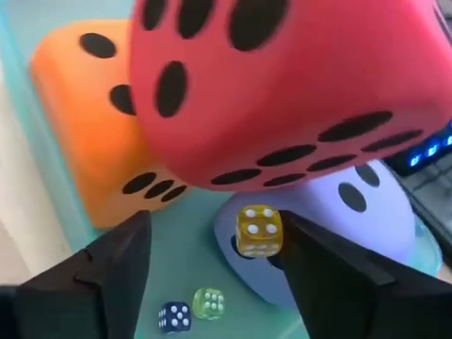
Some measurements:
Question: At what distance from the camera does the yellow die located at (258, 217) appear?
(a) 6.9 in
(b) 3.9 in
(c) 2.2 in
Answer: (b) 3.9 in

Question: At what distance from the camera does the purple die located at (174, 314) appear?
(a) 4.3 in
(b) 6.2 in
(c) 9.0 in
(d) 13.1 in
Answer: (b) 6.2 in

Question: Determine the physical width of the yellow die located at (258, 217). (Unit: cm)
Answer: 1.4 cm

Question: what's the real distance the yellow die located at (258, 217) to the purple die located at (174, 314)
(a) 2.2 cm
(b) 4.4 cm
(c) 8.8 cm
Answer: (c) 8.8 cm

